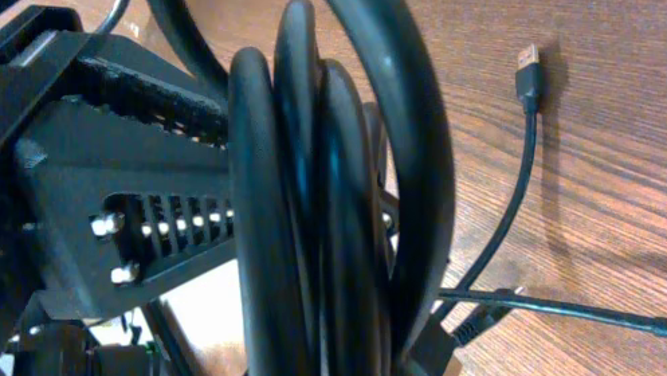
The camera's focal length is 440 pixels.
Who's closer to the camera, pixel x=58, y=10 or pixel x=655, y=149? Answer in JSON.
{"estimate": "pixel x=58, y=10"}
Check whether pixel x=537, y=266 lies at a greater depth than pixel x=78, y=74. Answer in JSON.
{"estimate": true}
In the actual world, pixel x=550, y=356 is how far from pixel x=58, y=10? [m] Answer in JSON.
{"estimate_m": 0.257}
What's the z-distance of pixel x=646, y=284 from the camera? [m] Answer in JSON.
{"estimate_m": 0.194}
